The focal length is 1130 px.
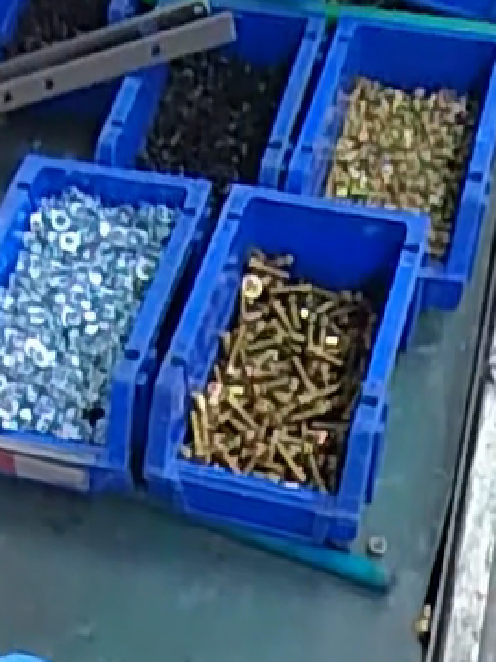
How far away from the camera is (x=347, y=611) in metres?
0.503

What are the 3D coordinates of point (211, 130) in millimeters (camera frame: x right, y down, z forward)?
(-22, -118, 682)

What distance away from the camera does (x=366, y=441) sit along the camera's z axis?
48.5 centimetres

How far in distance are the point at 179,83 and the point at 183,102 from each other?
12 mm

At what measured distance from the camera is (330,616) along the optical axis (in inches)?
19.73

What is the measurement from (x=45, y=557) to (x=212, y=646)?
92 mm

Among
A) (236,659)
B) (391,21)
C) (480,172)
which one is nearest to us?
(236,659)

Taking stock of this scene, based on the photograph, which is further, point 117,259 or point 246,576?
point 117,259

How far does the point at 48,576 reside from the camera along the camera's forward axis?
20.30 inches

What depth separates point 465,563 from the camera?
541 millimetres

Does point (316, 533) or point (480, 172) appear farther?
point (480, 172)

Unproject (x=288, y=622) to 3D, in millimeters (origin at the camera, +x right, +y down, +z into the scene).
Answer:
(18, 131, 500)

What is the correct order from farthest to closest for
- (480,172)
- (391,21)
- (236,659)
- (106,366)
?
(391,21)
(480,172)
(106,366)
(236,659)

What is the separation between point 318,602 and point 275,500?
51 mm

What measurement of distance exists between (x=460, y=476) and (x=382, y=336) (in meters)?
0.092

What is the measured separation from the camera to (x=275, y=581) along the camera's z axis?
1.689 ft

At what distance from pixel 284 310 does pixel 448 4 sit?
0.722 ft

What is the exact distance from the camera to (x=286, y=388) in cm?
55.4

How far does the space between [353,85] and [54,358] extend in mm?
276

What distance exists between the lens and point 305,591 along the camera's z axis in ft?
1.677

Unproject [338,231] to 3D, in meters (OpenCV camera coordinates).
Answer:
(0.045, -0.050, 0.582)

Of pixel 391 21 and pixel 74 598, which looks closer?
pixel 74 598

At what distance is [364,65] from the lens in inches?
27.36
